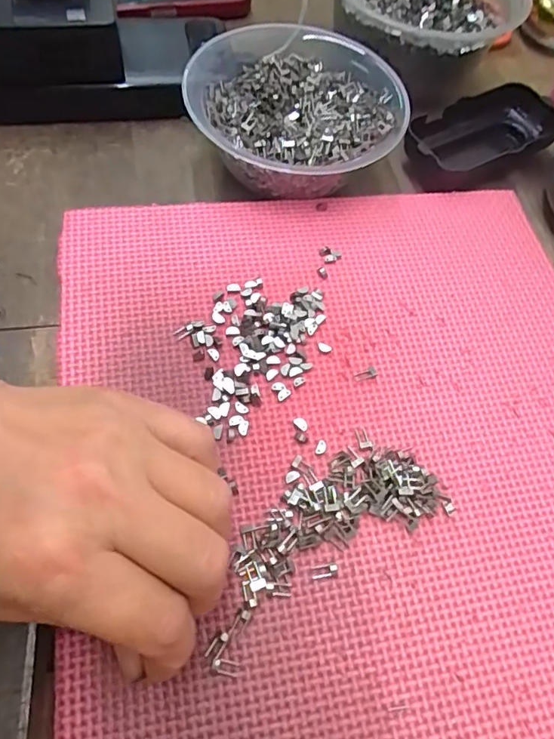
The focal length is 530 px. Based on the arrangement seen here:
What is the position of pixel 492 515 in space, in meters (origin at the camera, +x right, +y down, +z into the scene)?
(0.095, 0.065, 0.231)

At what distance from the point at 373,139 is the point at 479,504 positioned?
0.198 m

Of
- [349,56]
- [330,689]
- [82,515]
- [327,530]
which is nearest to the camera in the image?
[82,515]

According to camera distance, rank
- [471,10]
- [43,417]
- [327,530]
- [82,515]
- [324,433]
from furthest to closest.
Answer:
[471,10]
[324,433]
[327,530]
[43,417]
[82,515]

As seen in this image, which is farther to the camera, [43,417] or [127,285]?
[127,285]

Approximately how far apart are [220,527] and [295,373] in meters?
0.095

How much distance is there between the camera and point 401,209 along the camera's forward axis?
0.313 m

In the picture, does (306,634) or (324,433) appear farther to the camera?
(324,433)

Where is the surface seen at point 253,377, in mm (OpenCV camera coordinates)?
(-11, 4, 246)

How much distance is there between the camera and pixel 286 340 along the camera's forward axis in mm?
255

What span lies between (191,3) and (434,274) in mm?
283

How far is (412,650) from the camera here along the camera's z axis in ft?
0.661

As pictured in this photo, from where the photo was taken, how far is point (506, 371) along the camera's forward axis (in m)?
0.266

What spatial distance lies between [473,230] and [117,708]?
294 millimetres

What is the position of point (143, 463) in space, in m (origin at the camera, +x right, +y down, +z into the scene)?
(-0.042, 0.030, 0.166)

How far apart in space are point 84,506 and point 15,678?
80 millimetres

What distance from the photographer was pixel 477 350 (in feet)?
0.886

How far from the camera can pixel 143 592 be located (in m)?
0.152

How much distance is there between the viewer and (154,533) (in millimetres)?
156

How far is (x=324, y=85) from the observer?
12.85 inches

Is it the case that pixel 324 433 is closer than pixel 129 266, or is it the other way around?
pixel 324 433

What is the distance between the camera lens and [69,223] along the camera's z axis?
28.0 centimetres

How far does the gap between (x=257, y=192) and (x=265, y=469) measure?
166mm
